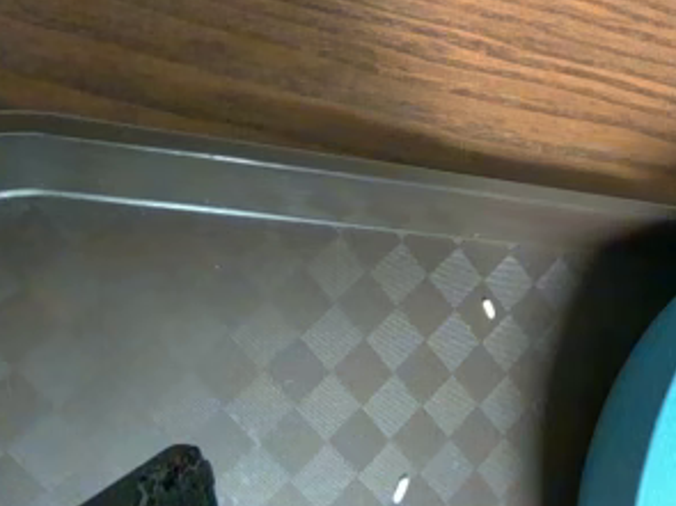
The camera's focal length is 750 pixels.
[request] Relative to the camera, is the spot at pixel 571,172 nearer than the spot at pixel 253,76?
(A) Yes (B) No
[reply] B
[request] Is the spot at pixel 104,106 more in the foreground than the spot at pixel 468,122?
(A) No (B) Yes
[reply] B
[request] need distance the spot at pixel 571,172 to the spot at pixel 544,365
(A) 27.6 cm (B) 6.1 cm (C) 2.9 cm (D) 13.0 cm
[reply] B
[request] Could you estimate how far the spot at pixel 349,344 is from the camera?
(A) 14.0 cm (B) 19.9 cm (C) 28.4 cm (D) 40.3 cm
[reply] B
